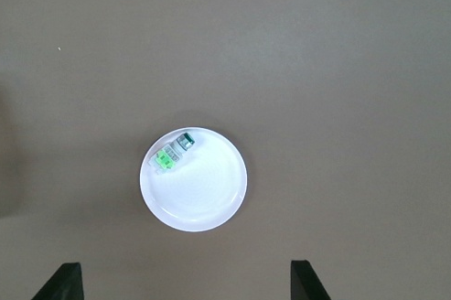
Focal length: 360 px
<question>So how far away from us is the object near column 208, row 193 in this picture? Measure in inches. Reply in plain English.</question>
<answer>The object near column 208, row 193 sits about 24.7 inches away.</answer>
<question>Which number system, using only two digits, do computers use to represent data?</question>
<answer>The binary system</answer>
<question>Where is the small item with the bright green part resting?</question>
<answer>It is resting on the white plate, near its upper left edge.</answer>
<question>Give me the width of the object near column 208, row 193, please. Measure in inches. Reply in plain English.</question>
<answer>Looks like 7.3 inches.</answer>
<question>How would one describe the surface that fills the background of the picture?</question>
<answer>A plain, smooth greyish-brown surface</answer>
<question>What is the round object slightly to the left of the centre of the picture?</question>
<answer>A white plate</answer>
